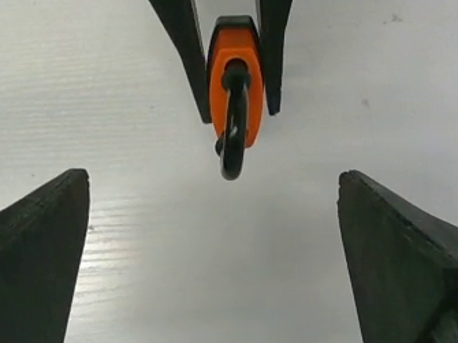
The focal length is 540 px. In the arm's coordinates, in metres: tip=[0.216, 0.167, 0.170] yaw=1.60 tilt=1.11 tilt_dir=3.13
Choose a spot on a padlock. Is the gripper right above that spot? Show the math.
Padlock: at (235, 78)
Where the gripper would land: (193, 217)
Error right in the image ≈ 0.010 m
Error up in the image ≈ 0.041 m
Image right, in the arm's axes = (cos(yaw), sin(yaw)) = (cos(1.60), sin(1.60)) = (-0.029, 1.000)
Image up, in the arm's axes = (-sin(yaw), cos(yaw)) = (-1.000, -0.029)
Move = error right × image right + error up × image up = 0.010 × (-0.029, 1.000) + 0.041 × (-1.000, -0.029) = (-0.041, 0.009) m
Target = tip + move = (0.216, 0.167) + (-0.041, 0.009) = (0.175, 0.176) m
Length of the move = √((-0.041)² + 0.009²) = 0.042 m
Lined up (within 0.02 m)? 0.042 ≥ 0.02, so no
